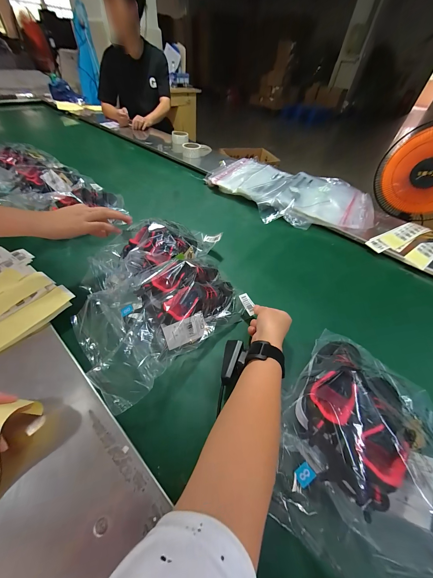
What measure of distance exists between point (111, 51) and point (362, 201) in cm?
157.7

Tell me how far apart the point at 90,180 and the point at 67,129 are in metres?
1.065

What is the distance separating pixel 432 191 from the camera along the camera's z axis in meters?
0.751

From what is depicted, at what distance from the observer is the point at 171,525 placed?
0.514ft

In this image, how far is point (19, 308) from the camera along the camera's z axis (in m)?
0.388

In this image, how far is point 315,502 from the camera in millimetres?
258

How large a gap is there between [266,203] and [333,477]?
0.706 m

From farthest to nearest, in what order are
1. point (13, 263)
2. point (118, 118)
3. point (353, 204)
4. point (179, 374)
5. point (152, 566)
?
point (118, 118), point (353, 204), point (13, 263), point (179, 374), point (152, 566)

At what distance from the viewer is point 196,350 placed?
0.403m

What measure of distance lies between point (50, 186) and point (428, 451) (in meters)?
1.055

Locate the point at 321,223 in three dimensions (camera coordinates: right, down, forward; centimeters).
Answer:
(34.7, -21.5, 70.0)

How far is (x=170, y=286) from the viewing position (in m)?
0.423

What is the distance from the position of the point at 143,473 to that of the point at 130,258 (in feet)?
1.086

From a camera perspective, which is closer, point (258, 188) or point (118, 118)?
point (258, 188)

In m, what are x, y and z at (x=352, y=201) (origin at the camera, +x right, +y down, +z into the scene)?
(0.477, -0.306, 0.747)

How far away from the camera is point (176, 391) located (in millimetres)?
355

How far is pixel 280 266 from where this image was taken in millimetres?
606

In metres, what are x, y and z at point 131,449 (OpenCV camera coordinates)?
(-0.112, 0.211, 0.279)

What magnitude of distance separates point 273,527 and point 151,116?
5.746 feet

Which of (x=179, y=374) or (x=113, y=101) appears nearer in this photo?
(x=179, y=374)

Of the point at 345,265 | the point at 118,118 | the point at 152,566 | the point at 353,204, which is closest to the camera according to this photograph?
the point at 152,566

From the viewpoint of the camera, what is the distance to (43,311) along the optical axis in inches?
15.20

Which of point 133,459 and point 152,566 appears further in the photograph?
point 133,459
